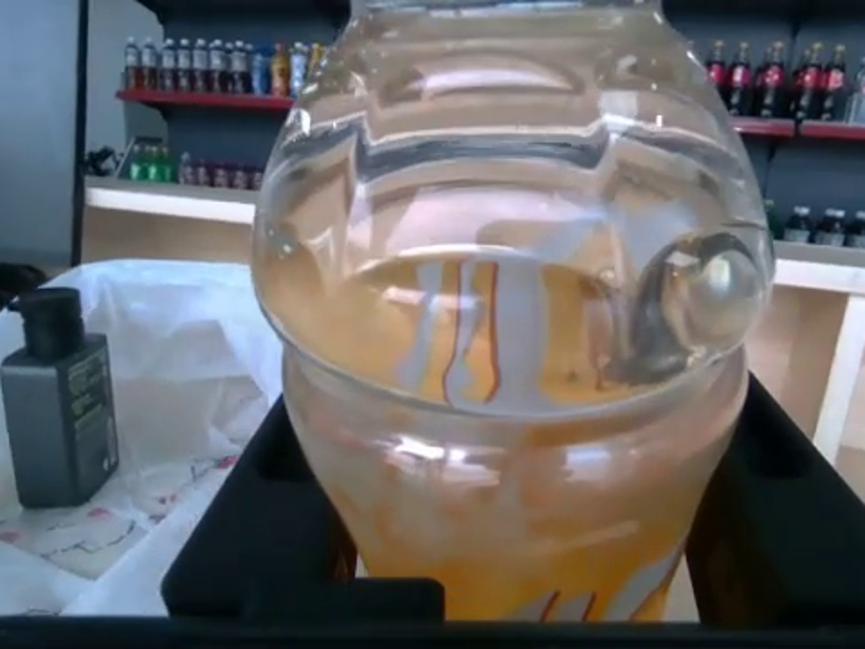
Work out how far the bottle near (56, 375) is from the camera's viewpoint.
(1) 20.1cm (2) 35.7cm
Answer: 2
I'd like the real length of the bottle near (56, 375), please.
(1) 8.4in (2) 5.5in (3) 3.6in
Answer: 2
